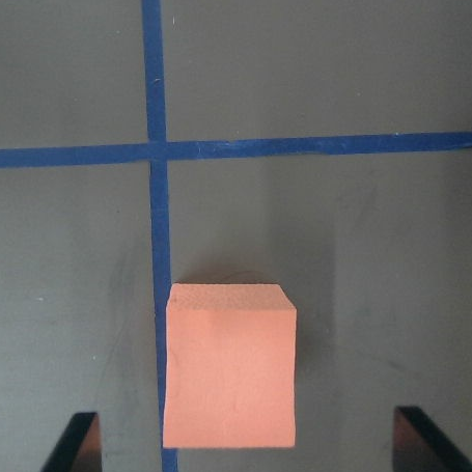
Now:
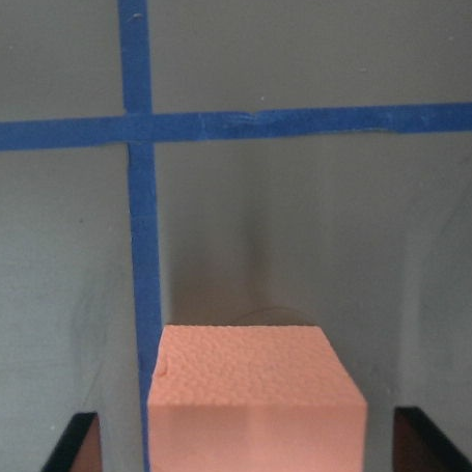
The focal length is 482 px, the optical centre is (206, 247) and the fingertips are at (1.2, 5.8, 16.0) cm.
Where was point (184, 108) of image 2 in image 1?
[187, 138]
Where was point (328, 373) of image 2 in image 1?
[277, 301]
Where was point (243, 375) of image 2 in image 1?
[223, 301]
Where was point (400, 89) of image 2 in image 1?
[327, 126]
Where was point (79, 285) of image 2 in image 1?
[115, 256]
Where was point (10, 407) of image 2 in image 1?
[66, 341]
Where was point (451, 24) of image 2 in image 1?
[359, 85]
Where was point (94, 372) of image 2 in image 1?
[125, 317]
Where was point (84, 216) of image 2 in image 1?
[120, 209]
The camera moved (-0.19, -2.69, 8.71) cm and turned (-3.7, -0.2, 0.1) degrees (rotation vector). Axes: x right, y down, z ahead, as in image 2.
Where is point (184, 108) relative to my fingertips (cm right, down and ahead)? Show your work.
In image 1: (187, 138)
Lens distortion: small
Without the rotation = (187, 138) rotated by (3.7, 0.2, -0.1) degrees = (188, 105)
Shift in x = 188 − 184 = 4 px, too small to triangulate
Depth by eye ≈ 17.1 cm
Right of the camera = (x − centre x) × depth ÷ focal length = (184 − 206) × 17.1 ÷ 482 = -0.8 cm
Down from the camera = (y − centre y) × depth ÷ focal length = (108 − 247) × 17.1 ÷ 482 = -4.9 cm
Offset = (right, down, depth) − fingertips = (-0.8, -4.9, 17.1) − (1.2, 5.8, 16.0) = (-2.0, -10.7, 1.1) cm
Would closing now pinch that exact spot? no
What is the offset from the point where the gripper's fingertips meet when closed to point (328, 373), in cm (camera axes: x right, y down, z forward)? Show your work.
In image 1: (277, 301)
Lens distortion: small
Without the rotation = (277, 301) rotated by (3.7, 0.2, -0.1) degrees = (278, 270)
Shift in y = 270 − 373 = -103 px
Pixels from centre = 270 − 247 = 23 px
Depth = (focal length × move down − pixels from centre × move ahead) ÷ shift = (482 × (-2.69) − 23 × 8.71) ÷ (-103) = (-1296.58 − 200.33) ÷ (-103) = -1496.91 ÷ (-103) = 14.5 cm
Right of the camera = (x − centre x) × depth ÷ focal length = (328 − 206) × 14.5 ÷ 482 = 3.7 cm
Down from the camera = (y − centre y) × depth ÷ focal length = (373 − 247) × 14.5 ÷ 482 = 3.8 cm
Offset = (right, down, depth) − fingertips = (3.7, 3.8, 14.5) − (1.2, 5.8, 16.0) = (2.5, -2.0, -1.5) cm
Would closing now pinch that exact spot? no
